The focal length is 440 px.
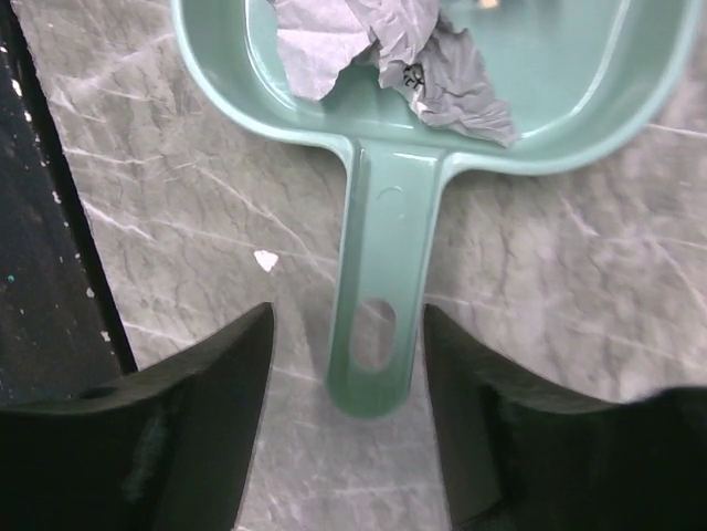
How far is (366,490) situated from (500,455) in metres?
0.156

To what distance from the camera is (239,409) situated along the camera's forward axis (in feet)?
0.364

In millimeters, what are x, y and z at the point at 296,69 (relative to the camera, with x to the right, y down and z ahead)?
(-19, -56, 126)

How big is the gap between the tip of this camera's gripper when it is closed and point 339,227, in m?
0.035

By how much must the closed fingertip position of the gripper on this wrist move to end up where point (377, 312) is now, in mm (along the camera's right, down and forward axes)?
(11, 1, 22)

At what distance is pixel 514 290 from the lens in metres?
0.162

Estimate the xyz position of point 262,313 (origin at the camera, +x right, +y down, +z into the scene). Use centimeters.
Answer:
(-3.2, 1.6, 14.0)

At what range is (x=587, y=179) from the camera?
5.76 inches

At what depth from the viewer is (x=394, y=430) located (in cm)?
18.8

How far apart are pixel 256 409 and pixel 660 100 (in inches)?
5.68

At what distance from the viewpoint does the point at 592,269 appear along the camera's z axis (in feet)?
0.510

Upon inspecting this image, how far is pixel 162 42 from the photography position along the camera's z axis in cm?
15.1

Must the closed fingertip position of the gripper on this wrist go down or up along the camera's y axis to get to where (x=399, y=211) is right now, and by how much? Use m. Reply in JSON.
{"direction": "up", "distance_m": 0.033}

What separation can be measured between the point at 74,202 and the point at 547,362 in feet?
0.655

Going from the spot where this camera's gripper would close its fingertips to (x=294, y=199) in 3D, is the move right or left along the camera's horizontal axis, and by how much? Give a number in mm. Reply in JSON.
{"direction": "left", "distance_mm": 20}

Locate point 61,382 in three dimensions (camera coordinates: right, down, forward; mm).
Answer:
(-141, 56, 202)

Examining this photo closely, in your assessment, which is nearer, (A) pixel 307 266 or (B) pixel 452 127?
(B) pixel 452 127

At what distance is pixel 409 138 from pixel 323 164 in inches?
1.27

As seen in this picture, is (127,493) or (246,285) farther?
(246,285)

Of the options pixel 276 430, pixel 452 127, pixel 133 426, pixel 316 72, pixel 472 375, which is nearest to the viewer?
pixel 133 426

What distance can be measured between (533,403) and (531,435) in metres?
0.017

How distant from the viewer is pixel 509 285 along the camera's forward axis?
161 mm

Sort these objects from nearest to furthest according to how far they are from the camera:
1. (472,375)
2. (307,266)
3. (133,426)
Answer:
1. (133,426)
2. (472,375)
3. (307,266)

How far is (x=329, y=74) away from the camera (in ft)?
0.409

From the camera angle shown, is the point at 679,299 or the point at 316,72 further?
the point at 679,299

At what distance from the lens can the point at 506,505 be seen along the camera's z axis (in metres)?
0.069

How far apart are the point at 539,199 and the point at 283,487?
172mm
